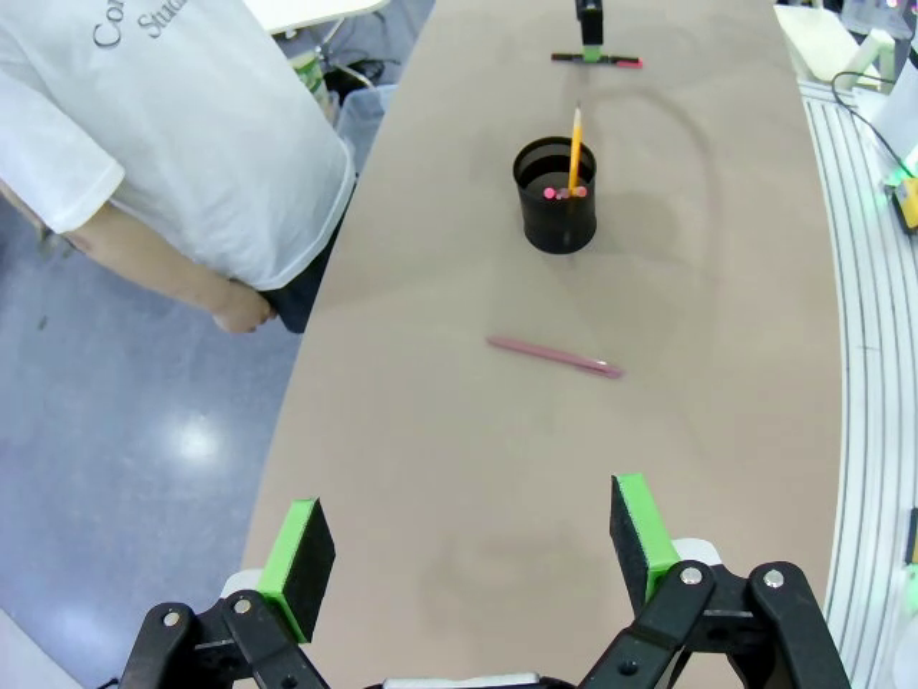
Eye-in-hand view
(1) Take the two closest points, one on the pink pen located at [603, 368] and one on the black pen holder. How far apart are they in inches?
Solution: 4.0
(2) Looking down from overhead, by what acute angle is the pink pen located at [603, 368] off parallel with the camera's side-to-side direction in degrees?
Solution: 20
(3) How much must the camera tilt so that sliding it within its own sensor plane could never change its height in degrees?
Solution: 25
